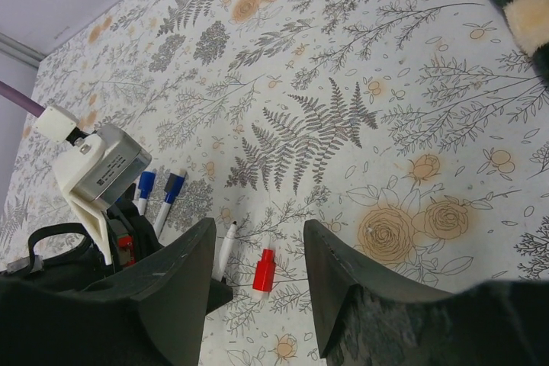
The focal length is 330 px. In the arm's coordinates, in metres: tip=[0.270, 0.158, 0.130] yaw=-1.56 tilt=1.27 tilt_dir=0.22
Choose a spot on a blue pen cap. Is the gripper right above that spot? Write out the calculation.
Blue pen cap: at (144, 188)
Where the gripper would land: (354, 256)
Offset right in the image ≈ -0.245 m
Offset up in the image ≈ 0.097 m
Image right, in the arm's axes = (cos(yaw), sin(yaw)) = (cos(-1.56), sin(-1.56)) = (0.011, -1.000)
Image up, in the arm's axes = (-sin(yaw), cos(yaw)) = (1.000, 0.011)
Move = offset right × image right + offset up × image up = -0.245 × (0.011, -1.000) + 0.097 × (1.000, 0.011) = (0.094, 0.246) m
Target = tip + move = (0.270, 0.158) + (0.094, 0.246) = (0.364, 0.404) m
Distance to move = √(0.094² + 0.246²) = 0.263 m
Lined up (within 0.02 m)? 0.263 ≥ 0.02, so no
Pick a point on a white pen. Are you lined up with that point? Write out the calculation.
White pen: at (229, 239)
Where the gripper would land: (354, 256)
Offset right in the image ≈ -0.120 m
Offset up in the image ≈ 0.024 m
Image right, in the arm's axes = (cos(yaw), sin(yaw)) = (cos(-1.56), sin(-1.56)) = (0.011, -1.000)
Image up, in the arm's axes = (-sin(yaw), cos(yaw)) = (1.000, 0.011)
Move = offset right × image right + offset up × image up = -0.120 × (0.011, -1.000) + 0.024 × (1.000, 0.011) = (0.023, 0.120) m
Target = tip + move = (0.270, 0.158) + (0.023, 0.120) = (0.293, 0.278) m
Distance to move = √(0.023² + 0.120²) = 0.122 m
Lined up (within 0.02 m)? 0.122 ≥ 0.02, so no
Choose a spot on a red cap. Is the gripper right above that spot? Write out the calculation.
Red cap: at (265, 270)
Where the gripper would land: (354, 256)
Offset right in the image ≈ -0.072 m
Offset up in the image ≈ -0.007 m
Image right, in the arm's axes = (cos(yaw), sin(yaw)) = (cos(-1.56), sin(-1.56)) = (0.011, -1.000)
Image up, in the arm's axes = (-sin(yaw), cos(yaw)) = (1.000, 0.011)
Move = offset right × image right + offset up × image up = -0.072 × (0.011, -1.000) + (-0.007) × (1.000, 0.011) = (-0.008, 0.072) m
Target = tip + move = (0.270, 0.158) + (-0.008, 0.072) = (0.262, 0.230) m
Distance to move = √((-0.008)² + 0.072²) = 0.072 m
Lined up (within 0.02 m)? 0.072 ≥ 0.02, so no
